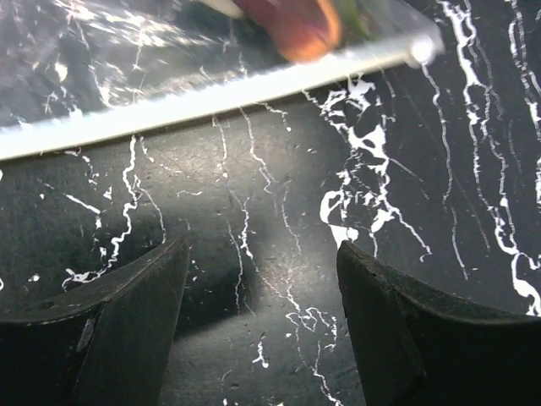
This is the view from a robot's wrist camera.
**How far away does the spot at pixel column 438, row 245 sit from the point where this was shot in inches?**
About 9.1 inches

**How far away does the spot at pixel column 32, row 168 sit from the point where this was shot in inches?**
About 6.2 inches

**How far away does the spot at pixel column 24, row 205 sit from the point where this was shot in inches?**
About 6.1 inches

**How far away does the spot at pixel column 237, row 236 sit from the point where this was shot in inches?**
About 7.4 inches

